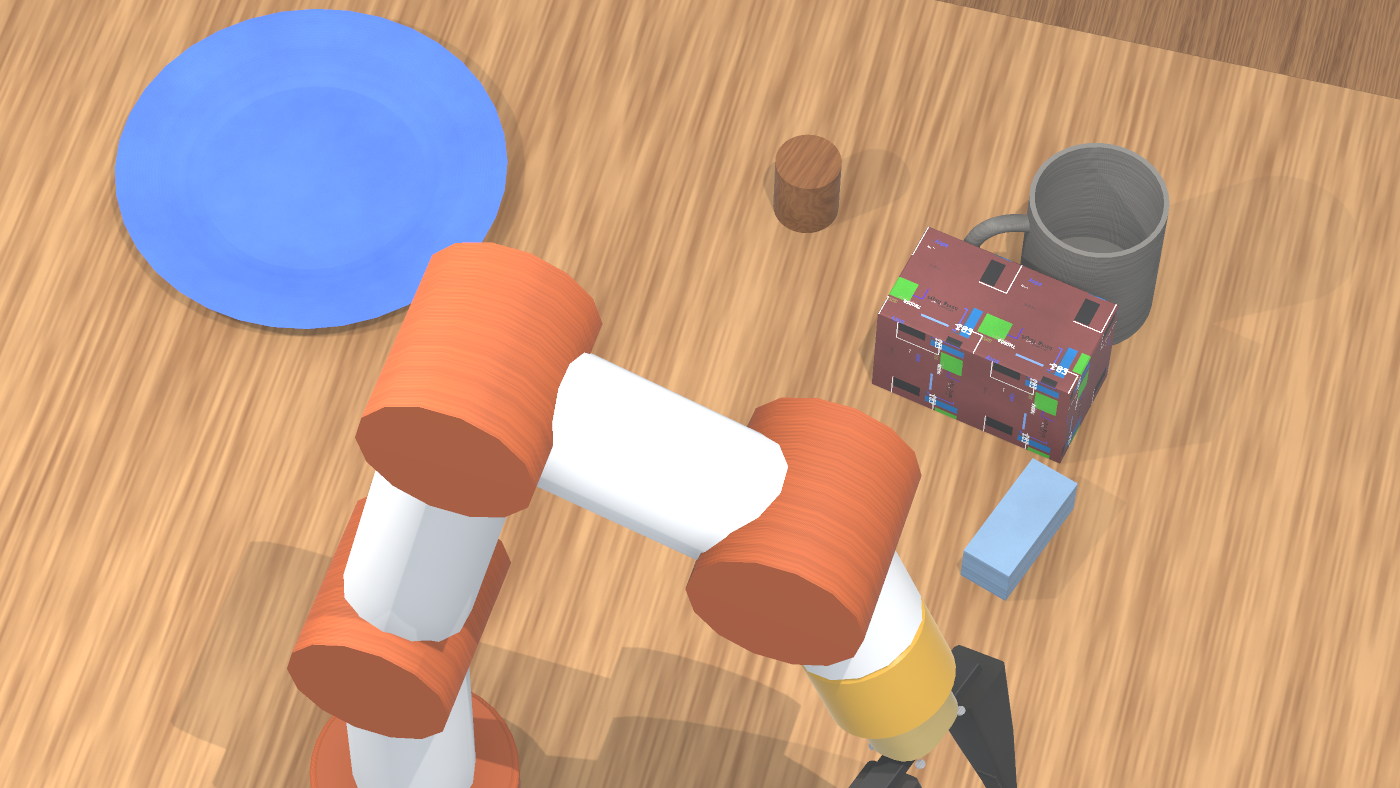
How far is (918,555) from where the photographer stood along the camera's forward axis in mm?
2396

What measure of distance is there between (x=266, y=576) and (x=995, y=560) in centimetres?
40.1

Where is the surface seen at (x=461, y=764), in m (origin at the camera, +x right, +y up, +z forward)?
(-0.124, -0.192, 2.243)

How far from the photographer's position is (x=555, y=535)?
2400 mm

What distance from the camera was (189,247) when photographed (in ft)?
8.158

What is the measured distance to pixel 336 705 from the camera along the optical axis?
2.145 metres

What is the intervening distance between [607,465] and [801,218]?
0.600 meters

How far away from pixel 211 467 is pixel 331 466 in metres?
0.067

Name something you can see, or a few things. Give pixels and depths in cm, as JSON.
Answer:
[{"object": "block", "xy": [1018, 529], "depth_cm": 237.4}, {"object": "plate", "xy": [308, 167], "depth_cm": 252.6}]

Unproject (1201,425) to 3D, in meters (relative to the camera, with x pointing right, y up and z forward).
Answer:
(0.283, -0.018, 2.443)

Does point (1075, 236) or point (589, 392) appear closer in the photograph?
point (589, 392)

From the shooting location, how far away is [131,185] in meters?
2.505

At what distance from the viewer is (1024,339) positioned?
238.5 centimetres

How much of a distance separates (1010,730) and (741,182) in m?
0.519

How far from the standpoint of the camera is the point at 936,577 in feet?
7.836

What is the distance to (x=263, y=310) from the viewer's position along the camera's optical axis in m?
2.460

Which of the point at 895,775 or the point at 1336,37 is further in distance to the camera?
the point at 1336,37

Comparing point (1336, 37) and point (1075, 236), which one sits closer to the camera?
point (1075, 236)
